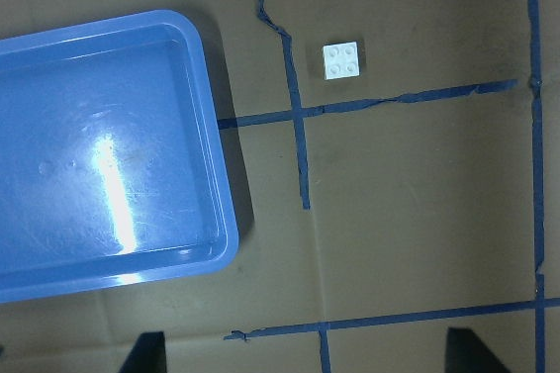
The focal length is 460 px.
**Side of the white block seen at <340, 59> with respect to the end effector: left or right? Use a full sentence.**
Aligning the TCP with the white block seen at <340, 59> requires a shift to the right.

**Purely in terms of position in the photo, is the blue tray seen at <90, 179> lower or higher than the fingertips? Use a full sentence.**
The blue tray seen at <90, 179> is higher in the photo.

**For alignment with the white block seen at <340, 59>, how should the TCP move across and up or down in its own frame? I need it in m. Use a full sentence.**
Aligning the claw with the white block seen at <340, 59> in the gripper's own frame takes 0.05 metres right and 0.13 metres up.

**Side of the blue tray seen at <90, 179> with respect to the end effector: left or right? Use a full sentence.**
Aligning the TCP with the blue tray seen at <90, 179> requires a shift to the left.

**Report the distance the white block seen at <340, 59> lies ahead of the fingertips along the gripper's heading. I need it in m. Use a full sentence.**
In the gripper's forward direction, the gap from the tips to the white block seen at <340, 59> measures 0.29 metres.

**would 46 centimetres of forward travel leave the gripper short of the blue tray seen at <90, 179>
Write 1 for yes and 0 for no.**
0

